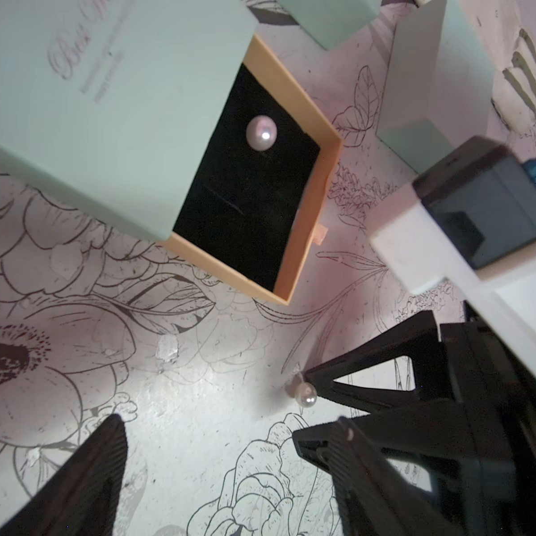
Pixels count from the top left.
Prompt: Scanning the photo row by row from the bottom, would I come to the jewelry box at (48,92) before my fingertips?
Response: No

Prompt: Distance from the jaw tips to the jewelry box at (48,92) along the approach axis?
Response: 3.4 centimeters

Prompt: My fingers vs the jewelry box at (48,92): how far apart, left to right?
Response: Left: 5.1 centimeters

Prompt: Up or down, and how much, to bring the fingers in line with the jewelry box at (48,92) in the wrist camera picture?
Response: Up: 9.0 centimeters

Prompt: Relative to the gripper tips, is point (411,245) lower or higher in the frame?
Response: Higher

